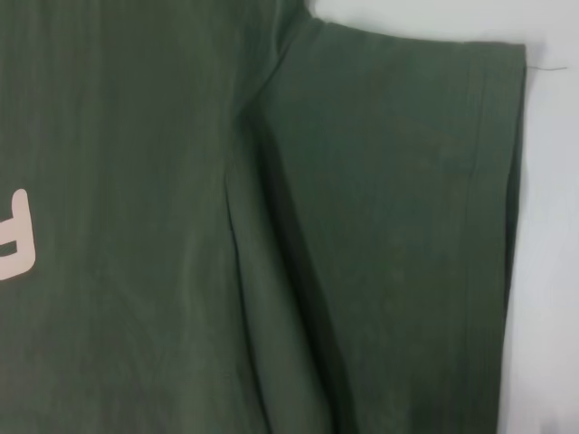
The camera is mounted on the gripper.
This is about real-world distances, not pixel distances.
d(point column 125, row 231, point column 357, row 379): 13.5 cm
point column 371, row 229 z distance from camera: 22.0 cm
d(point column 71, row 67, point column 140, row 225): 10.4 cm
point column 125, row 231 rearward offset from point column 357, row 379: 5.8 cm
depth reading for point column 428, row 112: 21.6 cm
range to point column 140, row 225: 26.9 cm
